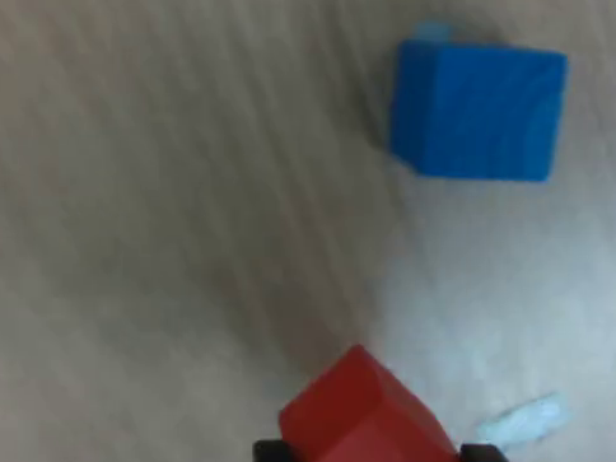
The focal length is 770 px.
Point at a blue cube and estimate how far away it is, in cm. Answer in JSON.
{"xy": [477, 108], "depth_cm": 14.7}
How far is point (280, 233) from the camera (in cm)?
18.1
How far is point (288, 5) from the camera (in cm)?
16.6
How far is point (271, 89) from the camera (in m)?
0.171
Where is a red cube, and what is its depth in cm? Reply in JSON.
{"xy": [378, 461], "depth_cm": 14.7}
